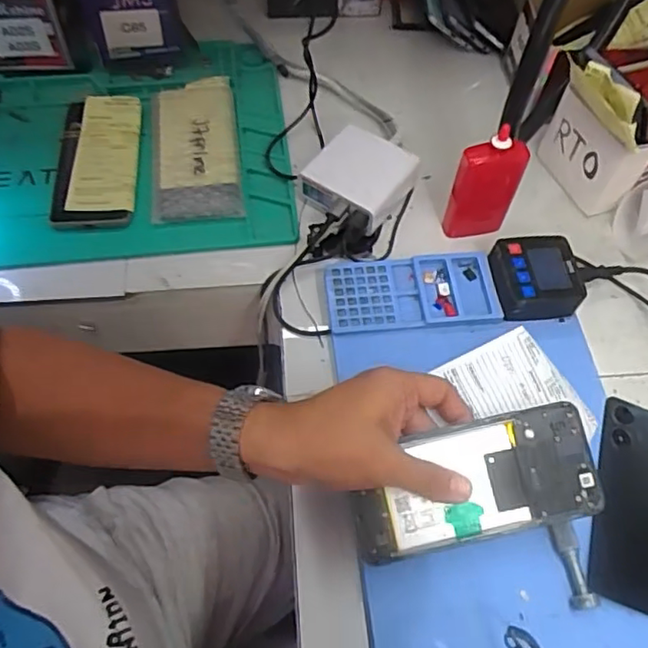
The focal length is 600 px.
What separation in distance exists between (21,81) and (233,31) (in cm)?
24.5

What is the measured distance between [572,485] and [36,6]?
2.208ft

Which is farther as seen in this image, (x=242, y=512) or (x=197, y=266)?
(x=242, y=512)

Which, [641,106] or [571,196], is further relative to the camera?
[571,196]

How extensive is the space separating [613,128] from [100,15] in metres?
0.523

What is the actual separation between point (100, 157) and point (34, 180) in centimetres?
7.1

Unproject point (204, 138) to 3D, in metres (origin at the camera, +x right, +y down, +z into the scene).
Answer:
(-0.122, -0.189, 0.613)

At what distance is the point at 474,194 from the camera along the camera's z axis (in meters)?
0.547

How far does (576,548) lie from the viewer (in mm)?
424

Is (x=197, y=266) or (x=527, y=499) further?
(x=197, y=266)

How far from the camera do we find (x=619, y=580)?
0.425 m

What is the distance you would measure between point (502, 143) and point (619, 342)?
20.5 centimetres

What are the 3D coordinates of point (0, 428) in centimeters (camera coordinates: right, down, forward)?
(-23.2, 7.5, 43.1)

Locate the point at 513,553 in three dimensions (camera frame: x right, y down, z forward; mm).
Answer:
(136, 165, 431)

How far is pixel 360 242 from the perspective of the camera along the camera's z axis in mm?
571

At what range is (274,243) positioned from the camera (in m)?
0.574

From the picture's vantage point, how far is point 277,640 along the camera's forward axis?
109.7 centimetres

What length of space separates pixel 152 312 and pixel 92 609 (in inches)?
10.74

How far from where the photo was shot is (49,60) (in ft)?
2.188

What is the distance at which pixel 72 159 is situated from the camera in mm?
616

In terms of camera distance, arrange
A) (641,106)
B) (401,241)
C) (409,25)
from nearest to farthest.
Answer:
(641,106)
(401,241)
(409,25)

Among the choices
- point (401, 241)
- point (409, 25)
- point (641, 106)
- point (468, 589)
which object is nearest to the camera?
point (468, 589)

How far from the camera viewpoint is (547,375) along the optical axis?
1.463ft
